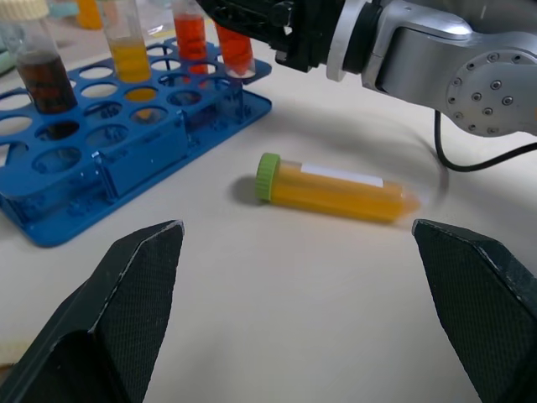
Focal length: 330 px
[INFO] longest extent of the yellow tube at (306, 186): 0.11 meters
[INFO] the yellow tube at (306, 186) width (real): 0.03 meters
